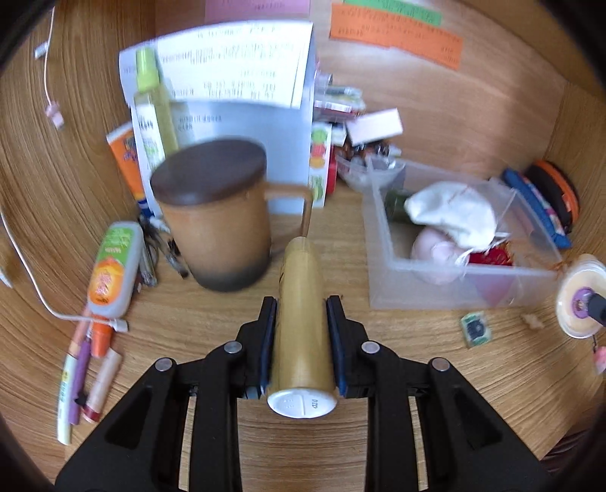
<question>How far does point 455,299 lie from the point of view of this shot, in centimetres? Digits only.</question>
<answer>17.7</answer>
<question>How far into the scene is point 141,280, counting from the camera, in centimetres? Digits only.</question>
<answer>19.2</answer>
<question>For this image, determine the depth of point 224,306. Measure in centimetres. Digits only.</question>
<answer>19.8</answer>
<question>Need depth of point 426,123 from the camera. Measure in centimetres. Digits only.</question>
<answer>30.7</answer>
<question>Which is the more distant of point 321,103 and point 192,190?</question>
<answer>point 321,103</answer>
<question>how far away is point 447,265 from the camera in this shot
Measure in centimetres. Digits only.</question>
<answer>14.4</answer>
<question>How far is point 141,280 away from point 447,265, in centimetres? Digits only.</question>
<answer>27.1</answer>
